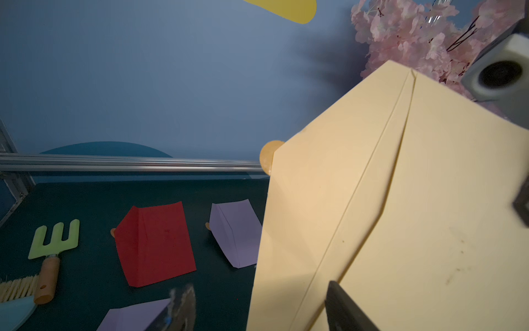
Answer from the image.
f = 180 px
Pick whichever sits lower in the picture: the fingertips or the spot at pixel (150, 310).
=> The spot at pixel (150, 310).
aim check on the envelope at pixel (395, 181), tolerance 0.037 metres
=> No.
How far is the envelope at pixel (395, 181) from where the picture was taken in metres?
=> 0.108 metres.
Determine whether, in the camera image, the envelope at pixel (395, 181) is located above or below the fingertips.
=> Above.
